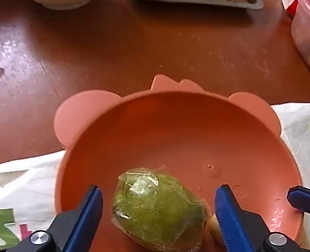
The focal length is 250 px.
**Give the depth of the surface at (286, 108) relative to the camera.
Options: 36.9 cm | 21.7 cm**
21.7 cm

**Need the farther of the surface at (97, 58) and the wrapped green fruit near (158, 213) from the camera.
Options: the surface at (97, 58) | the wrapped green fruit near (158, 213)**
the surface at (97, 58)

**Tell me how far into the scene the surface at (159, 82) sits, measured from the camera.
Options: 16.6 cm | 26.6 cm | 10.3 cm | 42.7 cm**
16.6 cm

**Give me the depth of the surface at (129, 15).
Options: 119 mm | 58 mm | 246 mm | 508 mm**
246 mm

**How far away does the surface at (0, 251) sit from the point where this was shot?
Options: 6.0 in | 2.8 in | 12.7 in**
2.8 in

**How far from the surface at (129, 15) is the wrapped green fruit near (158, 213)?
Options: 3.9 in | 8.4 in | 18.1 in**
8.4 in

